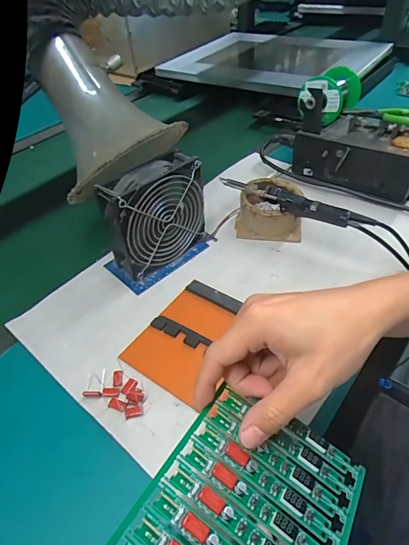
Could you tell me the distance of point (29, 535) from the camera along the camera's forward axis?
28.3cm

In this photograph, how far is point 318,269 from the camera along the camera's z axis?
45.6 cm

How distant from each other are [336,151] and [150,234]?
0.306m

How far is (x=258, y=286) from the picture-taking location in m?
0.441

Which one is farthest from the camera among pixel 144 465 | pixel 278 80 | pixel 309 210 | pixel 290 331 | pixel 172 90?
pixel 172 90

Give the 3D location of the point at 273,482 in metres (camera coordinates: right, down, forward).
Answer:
(0.046, 0.141, 0.249)

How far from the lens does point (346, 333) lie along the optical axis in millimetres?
244

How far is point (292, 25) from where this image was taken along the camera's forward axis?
1.291m

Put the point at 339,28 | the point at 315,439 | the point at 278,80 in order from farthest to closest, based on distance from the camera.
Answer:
the point at 339,28 → the point at 278,80 → the point at 315,439

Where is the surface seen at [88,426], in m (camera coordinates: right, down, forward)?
(-0.104, 0.139, 0.335)

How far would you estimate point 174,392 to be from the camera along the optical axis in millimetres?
354

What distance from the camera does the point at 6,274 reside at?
475 millimetres

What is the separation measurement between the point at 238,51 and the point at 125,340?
94.5 centimetres

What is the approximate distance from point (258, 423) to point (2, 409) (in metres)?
0.255

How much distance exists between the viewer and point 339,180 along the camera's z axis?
0.561 metres

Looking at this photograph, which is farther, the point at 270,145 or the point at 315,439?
the point at 270,145

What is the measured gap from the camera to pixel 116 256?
1.528 ft

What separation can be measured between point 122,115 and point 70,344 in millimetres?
263

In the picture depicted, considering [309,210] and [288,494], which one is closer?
[288,494]

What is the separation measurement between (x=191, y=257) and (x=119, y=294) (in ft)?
0.344

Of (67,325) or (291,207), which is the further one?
(291,207)

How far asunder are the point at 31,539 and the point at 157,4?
56.3cm

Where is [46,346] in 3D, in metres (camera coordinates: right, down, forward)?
(-0.166, 0.078, 0.391)
